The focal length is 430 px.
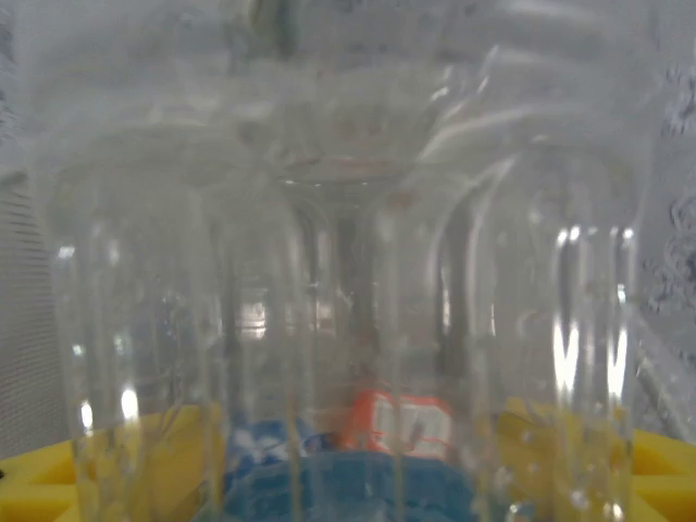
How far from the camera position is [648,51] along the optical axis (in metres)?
0.169

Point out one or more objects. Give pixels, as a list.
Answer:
- orange label (408, 425)
- blue label (262, 446)
- clear ribbed bottle (348, 250)

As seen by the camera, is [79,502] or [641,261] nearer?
[79,502]

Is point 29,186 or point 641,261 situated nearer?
point 29,186

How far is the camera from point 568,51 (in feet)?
0.584

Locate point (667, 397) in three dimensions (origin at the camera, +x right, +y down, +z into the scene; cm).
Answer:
(10.8, 4.6, 14.3)

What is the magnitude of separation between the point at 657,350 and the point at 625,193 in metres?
0.079

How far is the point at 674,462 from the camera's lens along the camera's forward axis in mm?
64

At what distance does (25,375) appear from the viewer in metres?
0.164

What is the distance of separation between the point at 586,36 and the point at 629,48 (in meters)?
0.017

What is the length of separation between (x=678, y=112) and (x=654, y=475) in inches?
6.47

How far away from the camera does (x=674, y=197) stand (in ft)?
0.587

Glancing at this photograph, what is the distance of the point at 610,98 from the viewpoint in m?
0.180

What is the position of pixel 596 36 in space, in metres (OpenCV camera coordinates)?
(0.103, -0.094, 0.176)

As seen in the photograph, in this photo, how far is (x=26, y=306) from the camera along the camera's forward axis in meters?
0.152

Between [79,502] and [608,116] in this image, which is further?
[608,116]

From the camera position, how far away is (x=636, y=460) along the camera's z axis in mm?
71

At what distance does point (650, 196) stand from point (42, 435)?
288 mm
